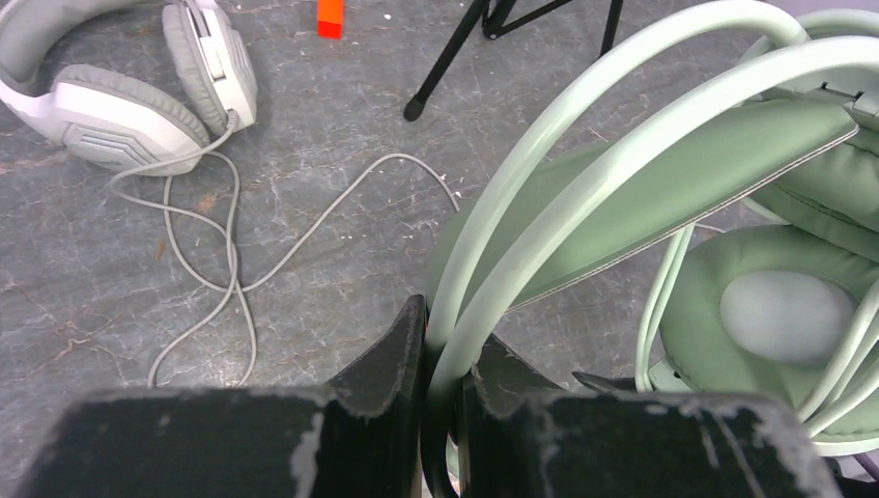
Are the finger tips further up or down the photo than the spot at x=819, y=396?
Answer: The finger tips are further up in the photo.
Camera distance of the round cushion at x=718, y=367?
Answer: 191 millimetres, roughly.
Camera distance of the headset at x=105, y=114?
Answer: 317 millimetres, roughly.
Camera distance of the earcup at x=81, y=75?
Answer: 319 millimetres, roughly.
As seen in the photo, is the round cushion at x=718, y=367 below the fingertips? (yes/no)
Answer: Yes.
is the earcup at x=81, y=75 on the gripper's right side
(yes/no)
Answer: no
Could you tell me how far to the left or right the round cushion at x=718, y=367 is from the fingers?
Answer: 119 millimetres right, roughly.
